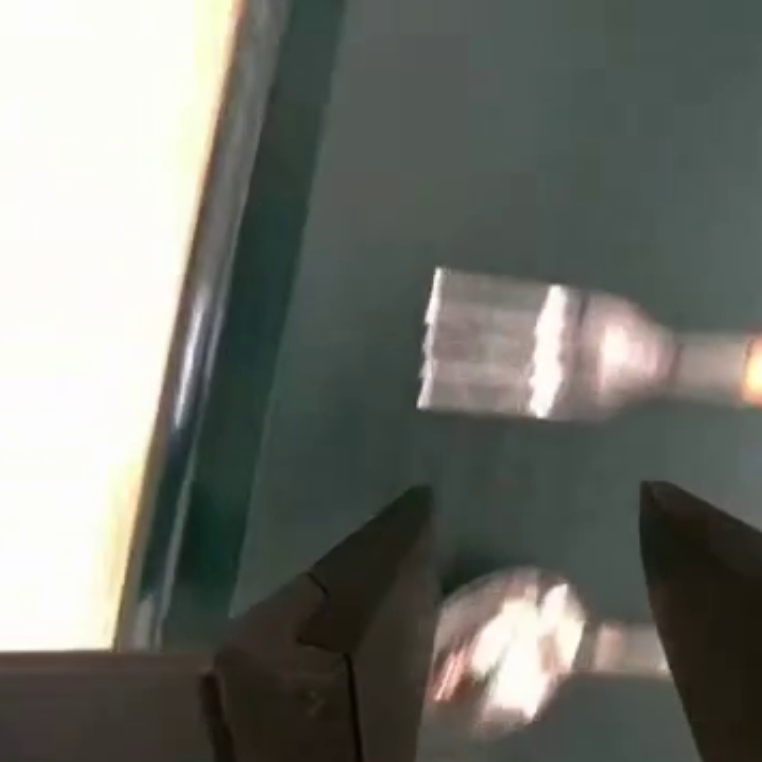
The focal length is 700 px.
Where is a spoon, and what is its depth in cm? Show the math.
Location: (522, 640)
Edges: (503, 569), (549, 700)
Apparent size = √((549 − 503)² + (700 − 569)²) = 139 px
Physical size ≈ 3.9 cm
Depth = focal length × physical size / apparent size = 700 × 3.9 / 139 = 19.6 cm
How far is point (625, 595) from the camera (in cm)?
19.4
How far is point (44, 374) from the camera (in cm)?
15.9
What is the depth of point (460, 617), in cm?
18.2
